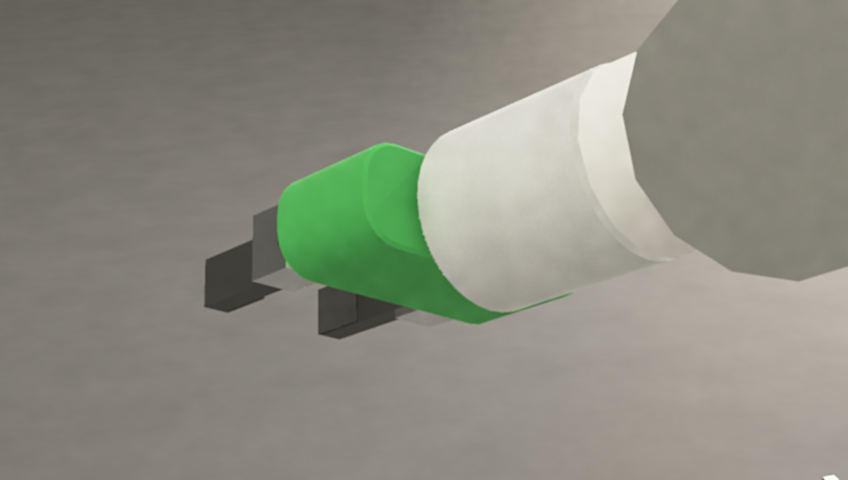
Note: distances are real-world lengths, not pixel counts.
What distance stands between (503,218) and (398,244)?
0.042 m

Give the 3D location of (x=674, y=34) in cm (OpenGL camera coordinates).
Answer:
(7.3, 6.0, -47.6)

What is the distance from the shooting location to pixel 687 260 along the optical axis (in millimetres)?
1455

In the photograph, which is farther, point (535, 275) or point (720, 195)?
point (535, 275)

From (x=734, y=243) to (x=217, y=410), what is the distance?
29.57 inches

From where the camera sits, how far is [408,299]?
633 mm

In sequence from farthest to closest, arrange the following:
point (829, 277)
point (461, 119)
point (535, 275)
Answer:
point (461, 119) > point (829, 277) > point (535, 275)

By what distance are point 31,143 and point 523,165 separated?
1477mm

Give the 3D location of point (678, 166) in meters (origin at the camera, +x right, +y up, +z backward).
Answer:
(0.076, 0.022, -0.487)

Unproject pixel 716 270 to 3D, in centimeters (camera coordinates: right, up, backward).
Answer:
(25.5, -2.7, -142.8)

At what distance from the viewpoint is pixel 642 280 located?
1411 mm

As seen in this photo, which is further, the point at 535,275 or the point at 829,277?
the point at 829,277

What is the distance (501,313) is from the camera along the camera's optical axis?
2.140 feet

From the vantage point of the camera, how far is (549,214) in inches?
21.48

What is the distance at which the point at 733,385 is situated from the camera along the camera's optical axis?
1193 mm

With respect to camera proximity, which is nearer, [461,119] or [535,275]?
[535,275]

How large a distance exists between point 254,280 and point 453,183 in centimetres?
9.9

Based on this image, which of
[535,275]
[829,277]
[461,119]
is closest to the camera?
[535,275]

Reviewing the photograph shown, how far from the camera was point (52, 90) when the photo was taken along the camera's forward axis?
220.2cm

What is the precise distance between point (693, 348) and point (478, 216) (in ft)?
2.390

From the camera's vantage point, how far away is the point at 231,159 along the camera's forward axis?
1835mm

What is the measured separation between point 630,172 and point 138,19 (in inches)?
88.44

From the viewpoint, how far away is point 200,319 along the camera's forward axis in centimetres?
136.3
